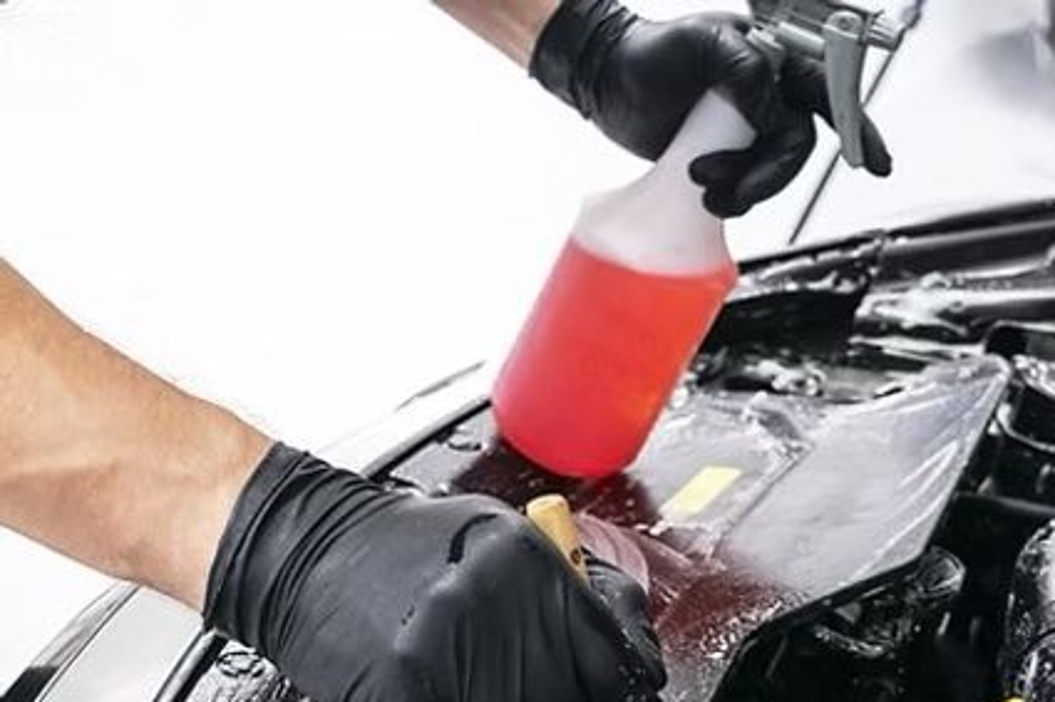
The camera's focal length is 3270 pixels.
What is the depth value of the black nitrile glove at (433, 621), in metres?
1.24 metres
Could a parallel gripper set to 0.1 metres close around the clear plastic bottle at (624, 311)? Write 1 for yes and 0 for no.
1
